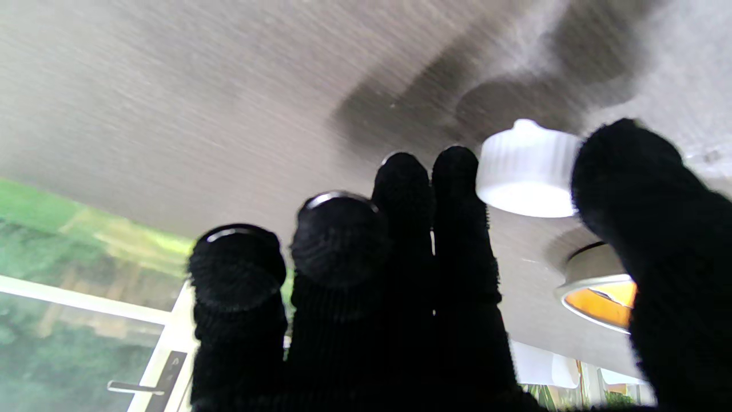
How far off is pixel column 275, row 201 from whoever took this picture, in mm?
around 192 mm

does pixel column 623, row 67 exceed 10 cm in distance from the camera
no

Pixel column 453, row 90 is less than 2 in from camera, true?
no

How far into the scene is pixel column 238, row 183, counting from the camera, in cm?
around 17.9 cm

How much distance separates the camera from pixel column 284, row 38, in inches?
around 3.4 in

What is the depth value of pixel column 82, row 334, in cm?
around 29.4 cm

